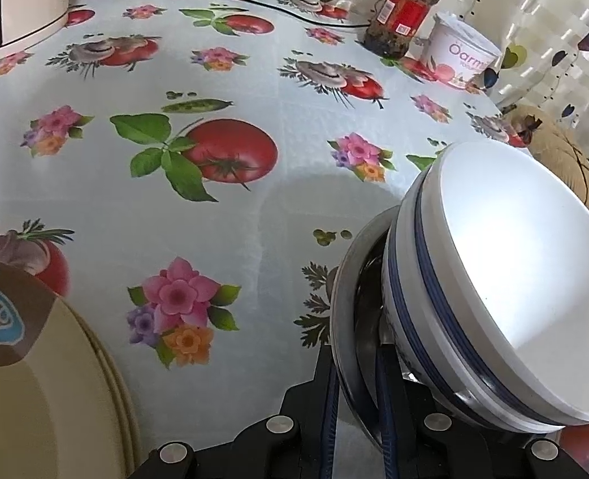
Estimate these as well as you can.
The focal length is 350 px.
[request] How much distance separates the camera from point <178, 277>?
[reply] 17.3 cm
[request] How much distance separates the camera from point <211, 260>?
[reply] 18.4 cm
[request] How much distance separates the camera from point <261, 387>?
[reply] 15.3 cm
